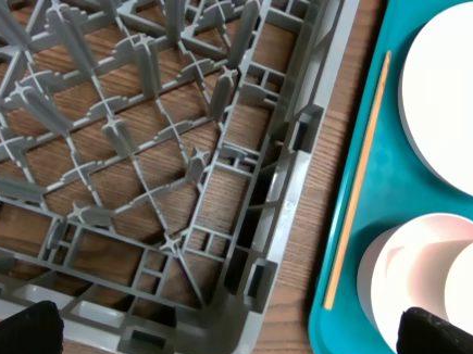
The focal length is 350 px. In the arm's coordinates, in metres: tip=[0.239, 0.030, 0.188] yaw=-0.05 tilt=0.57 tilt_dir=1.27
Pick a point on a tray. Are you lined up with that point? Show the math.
Tray: at (406, 193)
Spot straight below the gripper: (192, 262)
Offset right in the picture ≈ 0.192 m
Offset up in the picture ≈ 0.060 m
Picture right, in the arm's axes = (cos(yaw), sin(yaw)) = (cos(-0.05), sin(-0.05)) = (0.999, -0.050)
Picture up, in the arm's axes = (-sin(yaw), cos(yaw)) = (0.050, 0.999)
Move = offset right × picture right + offset up × picture up = 0.192 × (0.999, -0.050) + 0.060 × (0.050, 0.999) = (0.195, 0.050) m
Target = tip + move = (0.239, 0.030) + (0.195, 0.050) = (0.434, 0.080) m
Distance to move = √(0.195² + 0.050²) = 0.201 m
Lined up (within 0.02 m)? 0.201 ≥ 0.02, so no
